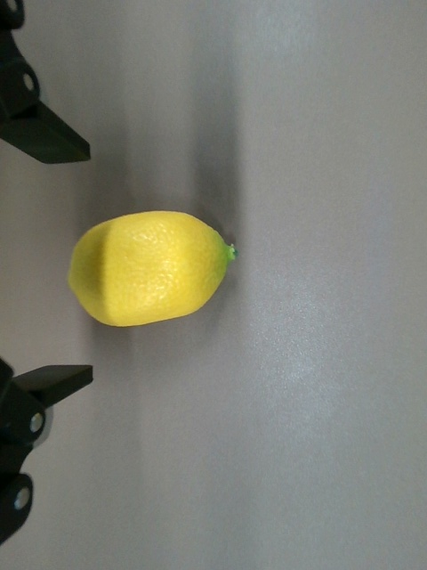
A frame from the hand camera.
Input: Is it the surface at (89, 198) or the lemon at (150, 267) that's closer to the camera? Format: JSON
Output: {"result": "lemon at (150, 267)"}
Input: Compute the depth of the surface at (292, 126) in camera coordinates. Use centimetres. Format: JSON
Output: {"result_cm": 20.7}
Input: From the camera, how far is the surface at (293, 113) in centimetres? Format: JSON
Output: {"result_cm": 20.7}
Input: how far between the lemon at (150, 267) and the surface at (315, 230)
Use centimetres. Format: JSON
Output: {"result_cm": 10.4}
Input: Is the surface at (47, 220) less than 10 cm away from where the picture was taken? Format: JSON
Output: {"result": false}
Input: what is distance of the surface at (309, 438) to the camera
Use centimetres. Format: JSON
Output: {"result_cm": 20.5}
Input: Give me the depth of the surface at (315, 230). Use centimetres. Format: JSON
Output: {"result_cm": 20.5}
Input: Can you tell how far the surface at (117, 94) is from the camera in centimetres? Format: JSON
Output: {"result_cm": 22.2}
